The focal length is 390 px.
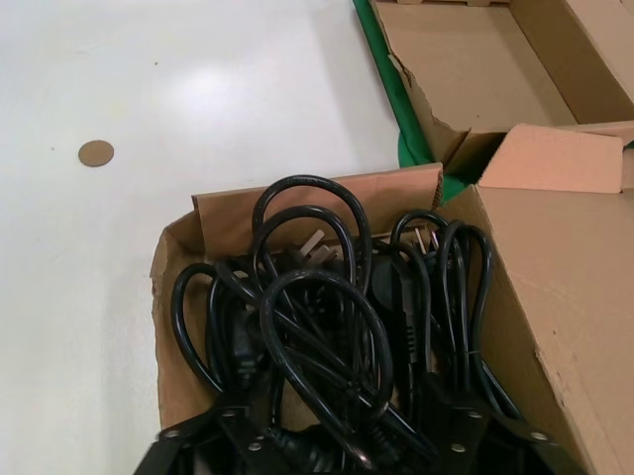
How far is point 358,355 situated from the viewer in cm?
20.9

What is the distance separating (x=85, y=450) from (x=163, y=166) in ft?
0.66

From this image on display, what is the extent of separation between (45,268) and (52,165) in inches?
3.42

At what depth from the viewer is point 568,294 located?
274 millimetres

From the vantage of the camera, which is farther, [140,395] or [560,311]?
[560,311]

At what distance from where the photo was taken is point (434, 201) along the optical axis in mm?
298

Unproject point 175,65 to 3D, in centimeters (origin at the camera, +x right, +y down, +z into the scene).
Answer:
(-13.3, -16.2, 35.8)

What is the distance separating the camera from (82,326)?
248 millimetres

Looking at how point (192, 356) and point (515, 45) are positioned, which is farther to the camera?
point (515, 45)

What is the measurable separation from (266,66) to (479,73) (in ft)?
0.72

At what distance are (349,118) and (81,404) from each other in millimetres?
299

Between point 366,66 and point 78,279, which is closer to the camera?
point 78,279

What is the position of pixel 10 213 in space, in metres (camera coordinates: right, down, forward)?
(-0.220, -0.019, 0.274)

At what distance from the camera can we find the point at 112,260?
0.27m

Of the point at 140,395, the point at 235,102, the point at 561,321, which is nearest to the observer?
the point at 140,395

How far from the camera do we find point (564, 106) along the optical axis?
40.0 cm

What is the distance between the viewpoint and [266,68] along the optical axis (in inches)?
14.59

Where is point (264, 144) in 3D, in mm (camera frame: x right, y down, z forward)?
(-46, -81, 333)

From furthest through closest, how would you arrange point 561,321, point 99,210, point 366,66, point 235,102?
1. point 366,66
2. point 235,102
3. point 99,210
4. point 561,321

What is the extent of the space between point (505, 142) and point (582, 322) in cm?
13.8

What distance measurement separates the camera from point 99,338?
0.25 m

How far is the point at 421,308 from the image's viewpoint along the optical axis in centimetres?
23.9

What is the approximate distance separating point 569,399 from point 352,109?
0.28 metres
